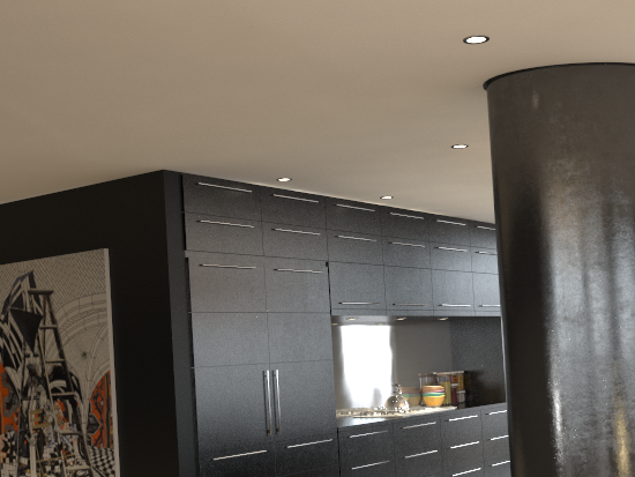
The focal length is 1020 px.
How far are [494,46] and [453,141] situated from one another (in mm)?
1774

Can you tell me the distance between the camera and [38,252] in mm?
6996

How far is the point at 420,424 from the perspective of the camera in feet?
26.9

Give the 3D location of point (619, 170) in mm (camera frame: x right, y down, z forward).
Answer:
(1308, -296, 4373)

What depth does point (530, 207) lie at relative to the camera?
4.42 metres

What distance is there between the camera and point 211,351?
21.0 feet

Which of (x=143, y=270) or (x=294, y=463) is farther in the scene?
(x=294, y=463)

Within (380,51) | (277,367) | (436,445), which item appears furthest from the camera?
(436,445)

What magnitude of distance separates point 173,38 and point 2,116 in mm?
1386

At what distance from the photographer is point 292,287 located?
23.4 feet

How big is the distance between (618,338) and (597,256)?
36cm

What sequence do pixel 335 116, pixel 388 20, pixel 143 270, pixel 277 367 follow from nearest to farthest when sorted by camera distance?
pixel 388 20 → pixel 335 116 → pixel 143 270 → pixel 277 367

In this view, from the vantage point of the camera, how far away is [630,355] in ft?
14.0

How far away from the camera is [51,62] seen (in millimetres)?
4137

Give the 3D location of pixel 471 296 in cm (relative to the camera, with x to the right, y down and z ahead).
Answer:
(139, 52, 911)

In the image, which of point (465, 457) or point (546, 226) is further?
point (465, 457)

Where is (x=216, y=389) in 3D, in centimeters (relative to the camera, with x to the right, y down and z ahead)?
(-63, 95, 640)

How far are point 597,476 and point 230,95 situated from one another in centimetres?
234

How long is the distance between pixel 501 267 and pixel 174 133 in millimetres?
1901

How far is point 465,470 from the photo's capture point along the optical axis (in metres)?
8.69

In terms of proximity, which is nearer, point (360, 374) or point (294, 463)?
point (294, 463)

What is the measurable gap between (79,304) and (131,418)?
2.75 ft

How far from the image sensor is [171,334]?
6193mm
